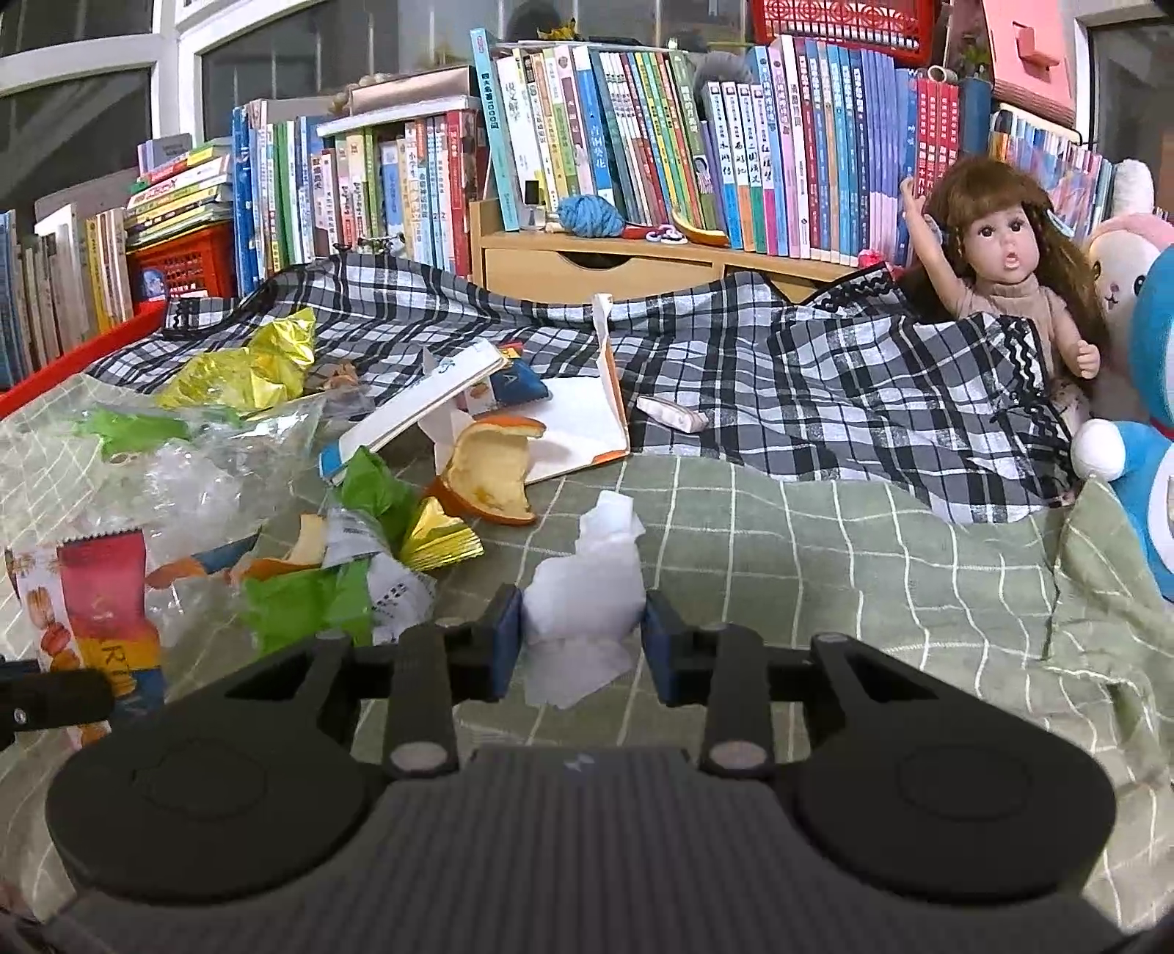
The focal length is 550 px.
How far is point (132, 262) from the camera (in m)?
0.57
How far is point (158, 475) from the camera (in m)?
0.21
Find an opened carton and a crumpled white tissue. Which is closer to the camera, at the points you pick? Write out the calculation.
Opened carton: pixel (580, 426), depth ≈ 31.1 cm
Crumpled white tissue: pixel (584, 588), depth ≈ 12.7 cm
Comparison: 12.7 < 31.1
Closer to the camera: crumpled white tissue
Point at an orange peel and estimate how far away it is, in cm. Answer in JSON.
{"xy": [492, 478], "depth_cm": 27.1}
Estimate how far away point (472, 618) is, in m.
0.21
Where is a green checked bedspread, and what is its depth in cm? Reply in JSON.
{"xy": [844, 558], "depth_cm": 23.0}
